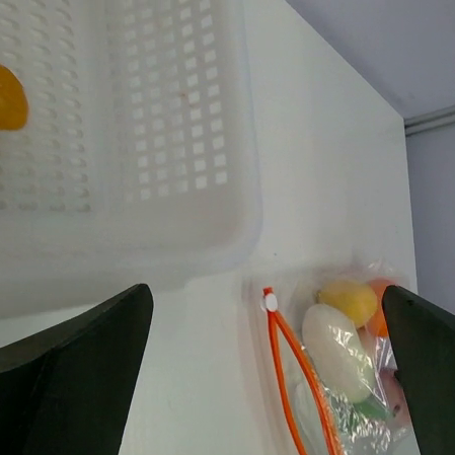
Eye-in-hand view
<question>Quick one: fingertip distance to the basket near column 126, row 184?</question>
<answer>Something like 16.5 cm.</answer>
<question>What is the projected distance from the fingertips to the orange ball near column 376, row 326 along the approach direction?</question>
<answer>The orange ball near column 376, row 326 is 15.1 cm ahead.</answer>
<question>How far does the hand have to reach forward to get level with the white radish near column 337, row 354?</question>
<answer>About 9.4 cm along the axis.</answer>
<question>What's the lateral misalignment of the white radish near column 337, row 354 relative to the jaws?</question>
<answer>6.4 cm to the right or so.</answer>
